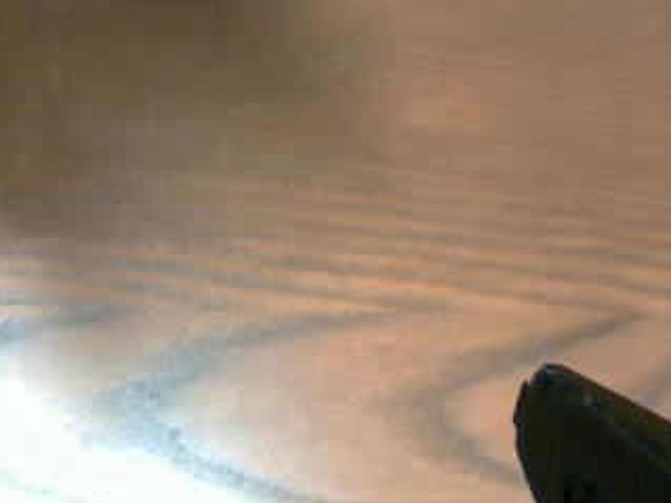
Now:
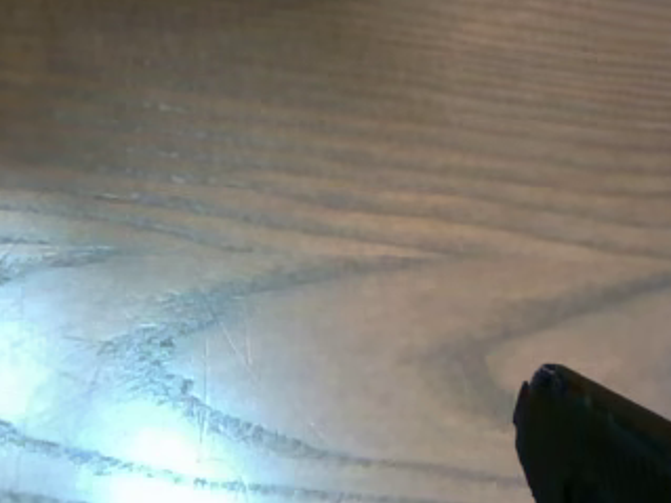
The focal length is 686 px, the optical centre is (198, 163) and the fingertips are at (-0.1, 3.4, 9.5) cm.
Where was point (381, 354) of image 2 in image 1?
[349, 402]
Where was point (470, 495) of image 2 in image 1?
out of view
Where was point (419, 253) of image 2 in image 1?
[376, 308]
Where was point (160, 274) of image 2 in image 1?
[148, 331]
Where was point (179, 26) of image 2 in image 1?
[160, 116]
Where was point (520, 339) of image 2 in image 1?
[474, 386]
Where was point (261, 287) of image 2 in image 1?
[237, 341]
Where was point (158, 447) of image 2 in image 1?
[148, 493]
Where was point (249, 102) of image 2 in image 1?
[221, 178]
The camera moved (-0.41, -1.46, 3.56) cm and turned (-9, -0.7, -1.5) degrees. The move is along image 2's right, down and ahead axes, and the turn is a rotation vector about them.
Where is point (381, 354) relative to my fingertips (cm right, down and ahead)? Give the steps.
Same point in image 1: (349, 402)
Lens distortion: small
Corrected for the turn = (349, 402) rotated by (9, 0.7, 1.5) degrees = (347, 291)
Shift in y = 291 - 354 = -63 px
Pixels from centre = 291 - 163 = 128 px
Depth = (focal length · move down - pixels from centre · move ahead) / shift = (686 · (-1.46) - 128 · 3.56) / (-63) = (-1001.56 - 455.68) / (-63) = -1457.24 / (-63) = 23.1 cm
Right of the camera = (x - centre x) · depth / focal length = (381 - 198) · 23.1 / 686 = 6.2 cm
Down from the camera = (y - centre y) · depth / focal length = (354 - 163) · 23.1 / 686 = 6.4 cm
From the fingertips = (right, down, depth) - fingertips = (6.2, 6.4, 23.1) - (-0.1, 3.4, 9.5) = (6.3, 3.0, 13.6) cm
Is that point where the fingertips would close? no
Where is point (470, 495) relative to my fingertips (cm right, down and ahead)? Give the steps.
Same point in image 1: out of view, so can't triangulate
Depth ≈ 24.4 cm
Right of the camera ≈ 9.8 cm
Down from the camera ≈ 11.9 cm
From the fingertips = (right, down, depth) - fingertips = (9.8, 11.9, 24.4) - (-0.1, 3.4, 9.5) = (9.9, 8.5, 14.9) cm
Is that point where the fingertips would close? no
